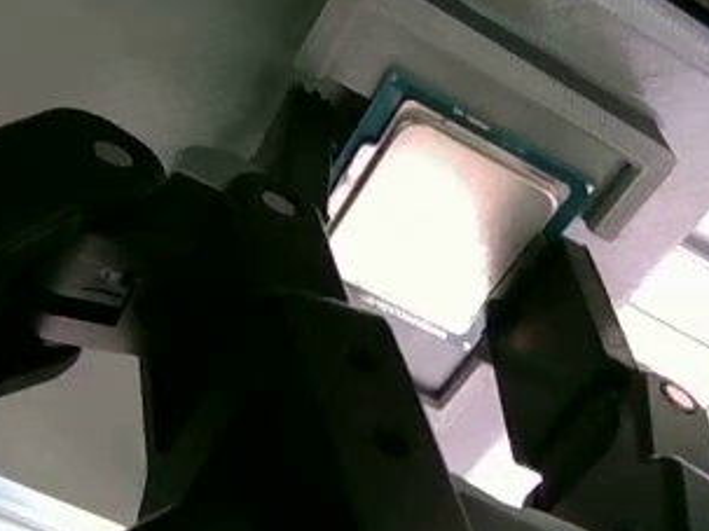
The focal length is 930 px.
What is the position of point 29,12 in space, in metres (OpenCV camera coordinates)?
(-0.051, -0.039, 0.144)

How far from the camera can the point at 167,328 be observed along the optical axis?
112 mm

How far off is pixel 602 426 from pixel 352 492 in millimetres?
61

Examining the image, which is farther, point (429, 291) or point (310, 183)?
point (429, 291)

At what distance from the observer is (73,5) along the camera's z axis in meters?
0.143

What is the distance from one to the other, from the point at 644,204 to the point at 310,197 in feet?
0.210

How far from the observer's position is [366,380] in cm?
9.0

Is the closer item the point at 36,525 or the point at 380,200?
the point at 380,200

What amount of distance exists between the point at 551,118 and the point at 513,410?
4.7 cm

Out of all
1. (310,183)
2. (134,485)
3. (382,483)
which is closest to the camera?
(382,483)

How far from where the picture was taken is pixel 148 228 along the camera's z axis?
0.365 feet

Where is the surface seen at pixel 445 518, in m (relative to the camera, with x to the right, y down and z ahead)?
(0.008, 0.021, 0.077)

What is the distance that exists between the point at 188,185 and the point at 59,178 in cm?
2.5

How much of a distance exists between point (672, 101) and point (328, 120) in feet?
0.182

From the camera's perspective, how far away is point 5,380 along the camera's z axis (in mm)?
106

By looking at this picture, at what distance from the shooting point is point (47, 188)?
101 mm

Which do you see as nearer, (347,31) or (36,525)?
(347,31)

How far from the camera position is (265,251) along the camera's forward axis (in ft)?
0.361

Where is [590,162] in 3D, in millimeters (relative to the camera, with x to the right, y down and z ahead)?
(37, -16, 145)

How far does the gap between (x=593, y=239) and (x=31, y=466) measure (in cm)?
12.5

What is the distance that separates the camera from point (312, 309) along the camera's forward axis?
0.096m

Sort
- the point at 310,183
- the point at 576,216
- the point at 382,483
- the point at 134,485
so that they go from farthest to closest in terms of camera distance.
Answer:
the point at 134,485 > the point at 576,216 > the point at 310,183 > the point at 382,483

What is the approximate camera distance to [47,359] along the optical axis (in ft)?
0.362
